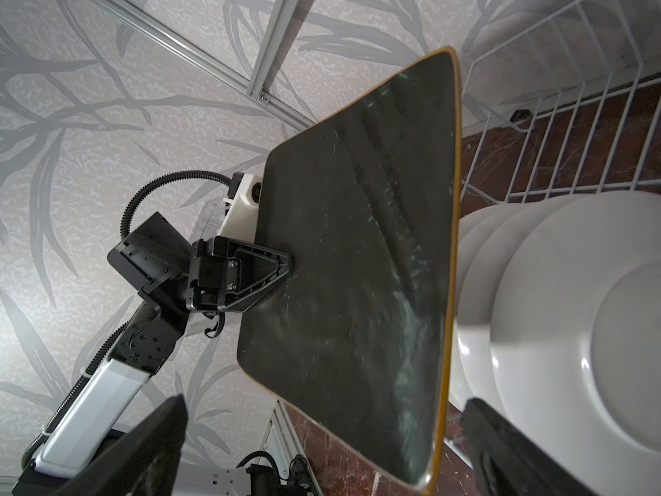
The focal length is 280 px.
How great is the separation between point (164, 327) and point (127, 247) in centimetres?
9.9

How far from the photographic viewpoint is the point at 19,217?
580 millimetres

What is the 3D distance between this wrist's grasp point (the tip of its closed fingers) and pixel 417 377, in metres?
0.062

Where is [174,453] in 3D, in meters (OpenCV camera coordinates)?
(-0.048, 0.060, 0.084)

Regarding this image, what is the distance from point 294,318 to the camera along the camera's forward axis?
22.0cm

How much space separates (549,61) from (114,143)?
85.1cm

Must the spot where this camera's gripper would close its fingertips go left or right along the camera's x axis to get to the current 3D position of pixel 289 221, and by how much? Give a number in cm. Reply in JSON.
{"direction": "left", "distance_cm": 3.2}

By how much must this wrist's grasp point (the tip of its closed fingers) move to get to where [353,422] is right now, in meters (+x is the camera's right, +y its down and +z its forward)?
(0.017, 0.040, 0.062)

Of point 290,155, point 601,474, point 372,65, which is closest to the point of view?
point 601,474

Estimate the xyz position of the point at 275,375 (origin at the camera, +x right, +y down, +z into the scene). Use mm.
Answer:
(-44, 94, 216)

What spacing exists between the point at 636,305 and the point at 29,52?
100.5 centimetres

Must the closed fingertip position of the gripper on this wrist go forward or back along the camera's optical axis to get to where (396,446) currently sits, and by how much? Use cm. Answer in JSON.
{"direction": "forward", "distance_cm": 3.9}

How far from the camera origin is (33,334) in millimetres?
603

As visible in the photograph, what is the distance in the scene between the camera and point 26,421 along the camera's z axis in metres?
0.609

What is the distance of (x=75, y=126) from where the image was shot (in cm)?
60.9

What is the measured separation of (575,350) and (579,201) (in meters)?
0.094

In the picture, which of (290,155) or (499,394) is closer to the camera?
(499,394)

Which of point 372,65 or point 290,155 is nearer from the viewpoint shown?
point 290,155

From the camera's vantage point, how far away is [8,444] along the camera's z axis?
59.9 cm

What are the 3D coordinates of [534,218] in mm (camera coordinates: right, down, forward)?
(151, -21, 213)

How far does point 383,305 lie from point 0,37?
921 millimetres

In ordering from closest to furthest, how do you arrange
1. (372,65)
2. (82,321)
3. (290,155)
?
(290,155) < (372,65) < (82,321)

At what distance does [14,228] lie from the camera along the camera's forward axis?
1.895 ft

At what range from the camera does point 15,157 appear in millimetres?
571

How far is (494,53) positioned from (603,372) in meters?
0.433

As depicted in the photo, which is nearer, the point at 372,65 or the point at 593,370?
the point at 593,370

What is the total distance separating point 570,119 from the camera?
1.291ft
